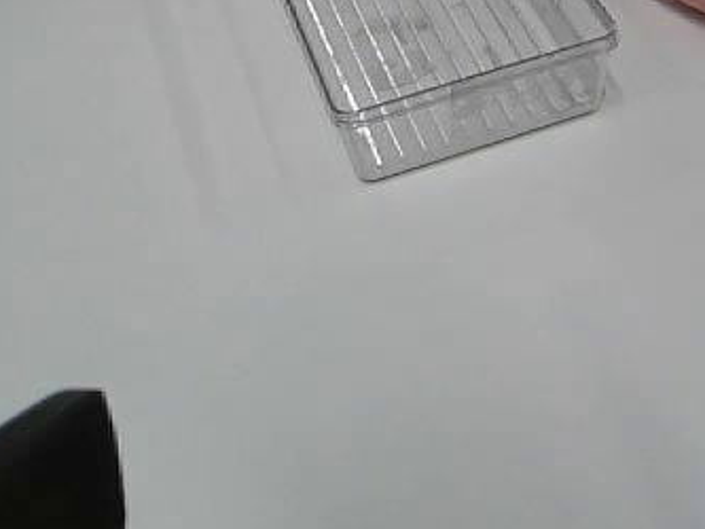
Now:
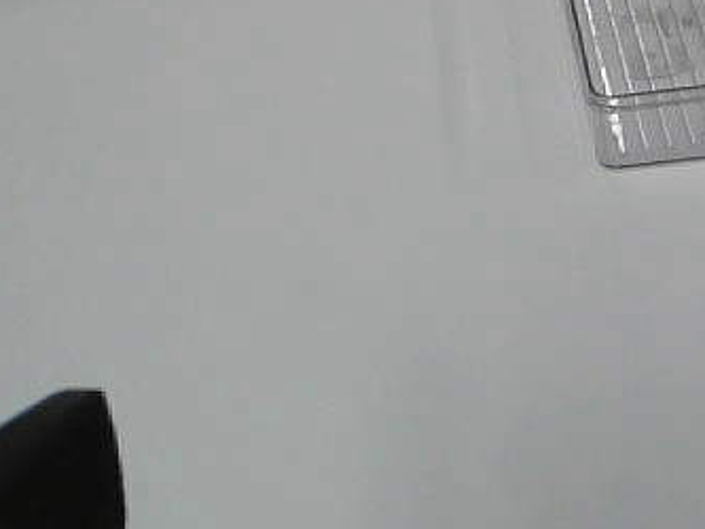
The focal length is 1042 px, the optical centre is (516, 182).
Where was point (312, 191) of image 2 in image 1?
[60, 268]
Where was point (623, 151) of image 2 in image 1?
[379, 163]
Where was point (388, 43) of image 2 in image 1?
[117, 98]
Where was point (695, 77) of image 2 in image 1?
[437, 77]
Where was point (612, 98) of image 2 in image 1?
[359, 113]
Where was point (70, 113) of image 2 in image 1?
out of view
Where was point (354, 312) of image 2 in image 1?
[129, 384]
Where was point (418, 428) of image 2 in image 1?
[219, 486]
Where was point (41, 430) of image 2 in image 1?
on the gripper
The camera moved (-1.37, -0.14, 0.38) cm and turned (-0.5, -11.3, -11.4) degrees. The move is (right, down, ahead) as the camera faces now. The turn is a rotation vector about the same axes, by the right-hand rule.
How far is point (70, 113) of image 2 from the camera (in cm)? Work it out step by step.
Same point in image 1: out of view, so can't triangulate
Depth ≈ 51.0 cm
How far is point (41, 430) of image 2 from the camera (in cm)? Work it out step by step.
Same point in image 1: it moves with the camera, so can't triangulate
Depth ≈ 10.4 cm
